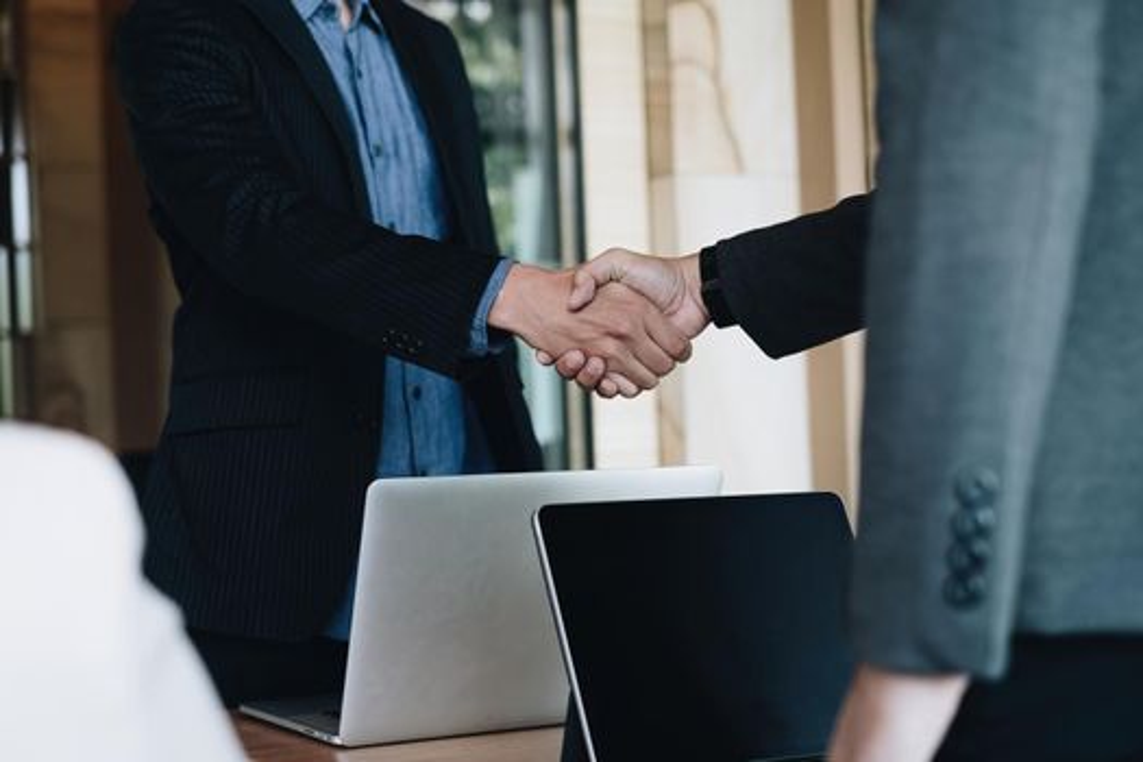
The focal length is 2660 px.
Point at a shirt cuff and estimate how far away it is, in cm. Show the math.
Pixel: (484, 310)
Endpoints: (477, 355), (501, 260)
Apparent size = √((501 − 477)² + (355 − 260)²) = 98 px
Actual size ≈ 9.4 cm
Depth = focal length × actual size ÷ apparent size = 2660 × 9.4 ÷ 98 = 255.1 cm
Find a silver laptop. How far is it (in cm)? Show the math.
Pixel: (460, 608)
Endpoints: (321, 739), (717, 469)
Apparent size = √((717 − 321)² + (739 − 469)²) = 479 px
Actual size ≈ 37.8 cm
Depth = focal length × actual size ÷ apparent size = 2660 × 37.8 ÷ 479 = 209.9 cm
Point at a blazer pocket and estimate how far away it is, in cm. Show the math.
Pixel: (236, 403)
Endpoints: (170, 410), (303, 397)
Apparent size = √((303 − 170)² + (410 − 397)²) = 134 px
Actual size ≈ 13.0 cm
Depth = focal length × actual size ÷ apparent size = 2660 × 13.0 ÷ 134 = 258.1 cm
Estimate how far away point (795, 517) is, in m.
2.070
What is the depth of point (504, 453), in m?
2.697
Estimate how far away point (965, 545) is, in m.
1.505
